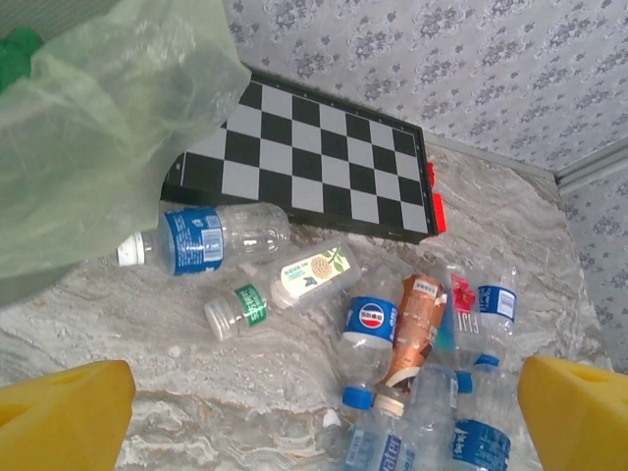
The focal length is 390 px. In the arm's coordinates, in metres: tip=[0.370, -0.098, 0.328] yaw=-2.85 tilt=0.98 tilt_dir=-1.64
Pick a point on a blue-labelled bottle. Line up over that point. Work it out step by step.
Blue-labelled bottle: at (192, 239)
Where the gripper would land: (162, 407)
Offset right in the image: about -0.005 m (measured in the arm's xy plane; from this camera angle, the point appears right of the landing spot)
Offset up in the image: about 0.136 m
Image right, in the arm's axes = (cos(yaw), sin(yaw)) = (cos(-2.85), sin(-2.85)) = (-0.958, -0.287)
Image up, in the arm's axes = (-sin(yaw), cos(yaw)) = (0.287, -0.958)
Move = offset right * image right + offset up * image up = -0.005 * (-0.958, -0.287) + 0.136 * (0.287, -0.958) = (0.044, -0.129) m
New position = tip + move = (0.370, -0.098) + (0.044, -0.129) = (0.414, -0.227) m
Length of the move = sqrt(0.044^2 + (-0.129)^2) = 0.136 m
Lined up already (within 0.02 m)? 0.136 >= 0.02, so no
